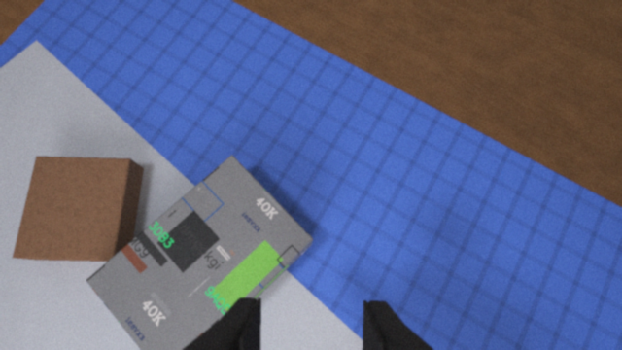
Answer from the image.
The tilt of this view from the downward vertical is 16°.
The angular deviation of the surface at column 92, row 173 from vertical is 90°.
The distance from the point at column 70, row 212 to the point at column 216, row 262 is 122 millimeters.
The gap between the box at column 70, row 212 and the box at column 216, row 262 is 4 millimeters.
